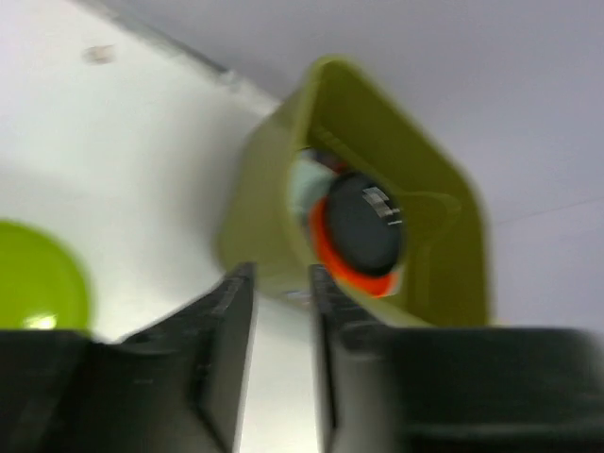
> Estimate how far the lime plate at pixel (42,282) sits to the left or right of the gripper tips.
0.217 metres left
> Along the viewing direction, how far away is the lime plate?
0.322 metres
